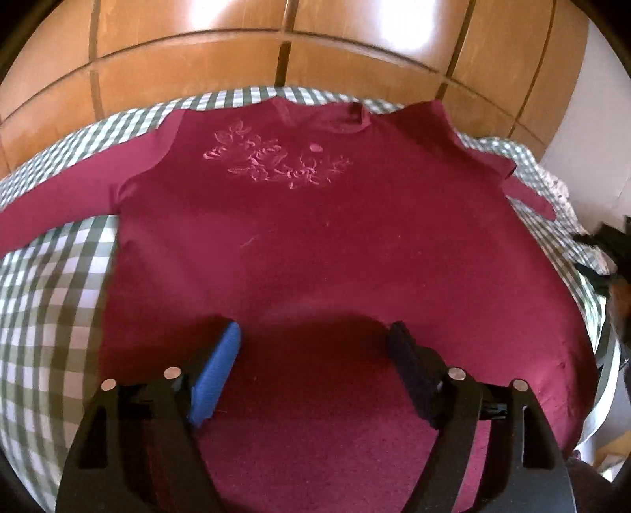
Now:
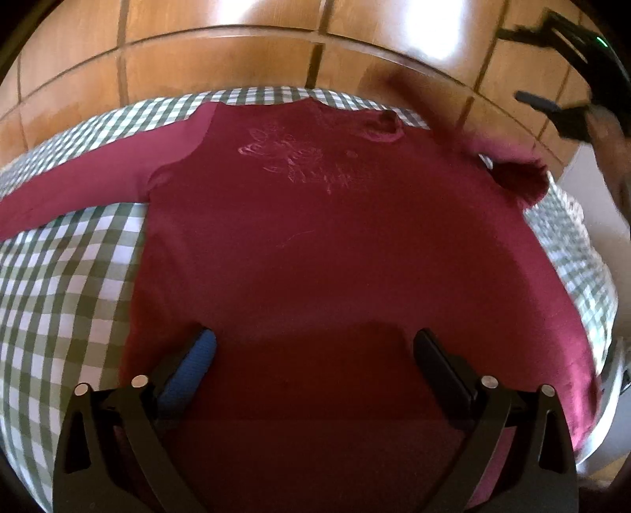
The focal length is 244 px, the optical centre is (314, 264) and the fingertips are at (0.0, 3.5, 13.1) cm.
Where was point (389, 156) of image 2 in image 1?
[356, 147]
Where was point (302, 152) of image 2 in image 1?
[267, 151]
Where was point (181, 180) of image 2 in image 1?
[149, 189]
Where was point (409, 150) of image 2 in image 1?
[377, 139]
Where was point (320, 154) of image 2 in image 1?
[284, 151]
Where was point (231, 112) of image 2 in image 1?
[198, 118]
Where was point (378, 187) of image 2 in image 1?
[345, 178]
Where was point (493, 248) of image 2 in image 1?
[473, 231]
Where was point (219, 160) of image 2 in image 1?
[186, 166]
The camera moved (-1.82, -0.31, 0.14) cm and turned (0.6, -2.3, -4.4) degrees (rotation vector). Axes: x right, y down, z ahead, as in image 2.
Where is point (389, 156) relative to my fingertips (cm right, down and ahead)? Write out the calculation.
In image 1: (356, 147)
Lens distortion: too large to triangulate
Depth by eye ~ 23.1 cm
Right of the camera ~ 8.0 cm
Down from the camera ~ -11.4 cm
Offset = (right, down, depth) - fingertips = (8.0, -11.4, 23.1) - (0.0, 3.5, 13.1) = (8.0, -14.9, 10.0) cm
Would closing now pinch that exact spot? no
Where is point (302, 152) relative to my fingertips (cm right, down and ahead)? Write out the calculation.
In image 1: (267, 151)
Lens distortion: too large to triangulate
Depth by eye ~ 20.6 cm
Right of the camera ~ -1.0 cm
Down from the camera ~ -10.3 cm
Offset = (right, down, depth) - fingertips = (-1.0, -10.3, 20.6) - (0.0, 3.5, 13.1) = (-1.0, -13.8, 7.5) cm
Would closing now pinch that exact spot? no
